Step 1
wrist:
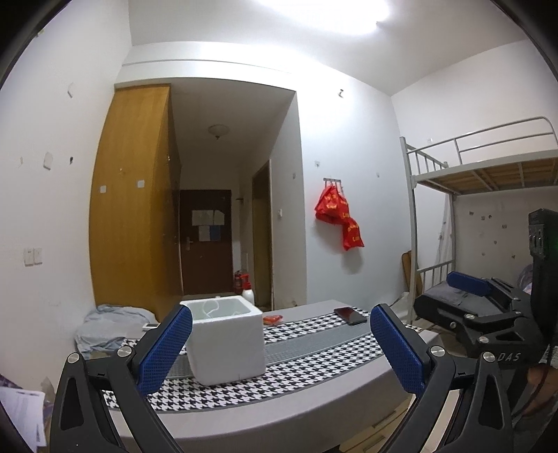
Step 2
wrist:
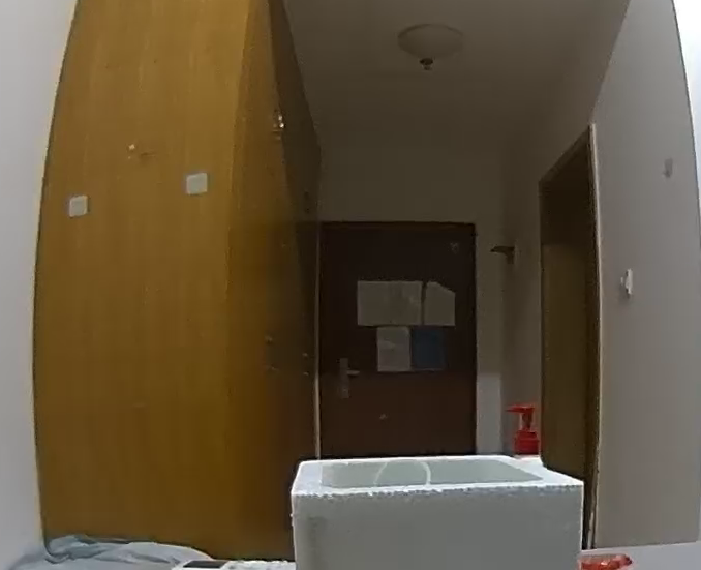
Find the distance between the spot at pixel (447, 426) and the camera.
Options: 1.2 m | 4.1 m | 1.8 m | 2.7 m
4.1 m
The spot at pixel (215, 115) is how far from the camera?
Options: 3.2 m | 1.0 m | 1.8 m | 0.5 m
1.8 m
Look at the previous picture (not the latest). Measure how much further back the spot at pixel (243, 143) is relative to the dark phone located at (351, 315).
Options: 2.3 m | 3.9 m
2.3 m
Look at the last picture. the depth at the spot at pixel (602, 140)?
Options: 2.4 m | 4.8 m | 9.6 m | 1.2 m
2.4 m
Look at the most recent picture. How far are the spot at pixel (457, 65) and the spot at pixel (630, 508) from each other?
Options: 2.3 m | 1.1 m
2.3 m
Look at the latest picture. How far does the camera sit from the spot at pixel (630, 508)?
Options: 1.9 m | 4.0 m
1.9 m
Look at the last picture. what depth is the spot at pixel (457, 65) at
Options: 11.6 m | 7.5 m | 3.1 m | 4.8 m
3.1 m
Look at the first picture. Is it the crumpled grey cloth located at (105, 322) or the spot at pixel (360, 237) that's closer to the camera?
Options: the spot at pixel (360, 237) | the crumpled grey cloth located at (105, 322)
the crumpled grey cloth located at (105, 322)
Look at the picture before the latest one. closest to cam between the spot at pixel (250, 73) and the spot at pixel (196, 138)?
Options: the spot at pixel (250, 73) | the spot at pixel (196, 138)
the spot at pixel (250, 73)
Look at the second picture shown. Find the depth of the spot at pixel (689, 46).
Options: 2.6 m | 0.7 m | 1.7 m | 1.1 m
1.7 m
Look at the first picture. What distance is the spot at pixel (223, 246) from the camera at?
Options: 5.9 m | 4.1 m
4.1 m
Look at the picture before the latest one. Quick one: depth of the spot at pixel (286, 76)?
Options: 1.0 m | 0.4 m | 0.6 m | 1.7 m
1.7 m
